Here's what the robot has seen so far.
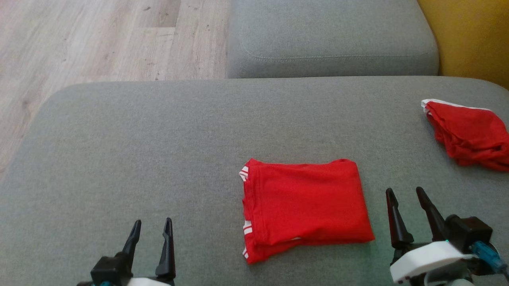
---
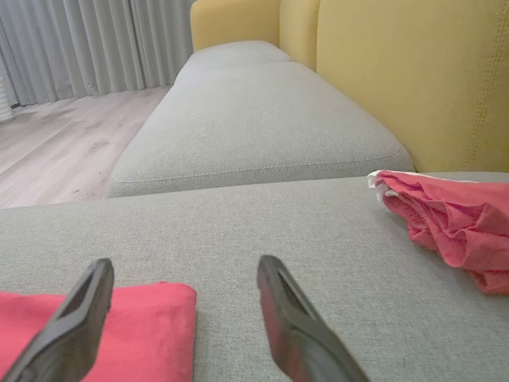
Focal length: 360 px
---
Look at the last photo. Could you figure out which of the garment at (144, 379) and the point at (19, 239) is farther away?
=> The point at (19, 239).
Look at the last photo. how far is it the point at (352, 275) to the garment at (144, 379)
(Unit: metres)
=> ~0.179 m.
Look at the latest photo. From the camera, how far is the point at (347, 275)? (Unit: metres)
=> ~0.289 m.
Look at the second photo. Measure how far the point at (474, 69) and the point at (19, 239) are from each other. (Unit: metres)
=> ~0.631 m.
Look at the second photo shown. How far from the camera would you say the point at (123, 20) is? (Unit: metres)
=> ~3.409 m.
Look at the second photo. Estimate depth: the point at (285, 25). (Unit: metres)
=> ~2.329 m.
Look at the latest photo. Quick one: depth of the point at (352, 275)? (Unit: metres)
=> ~0.289 m.
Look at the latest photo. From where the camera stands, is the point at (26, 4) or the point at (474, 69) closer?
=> The point at (474, 69).
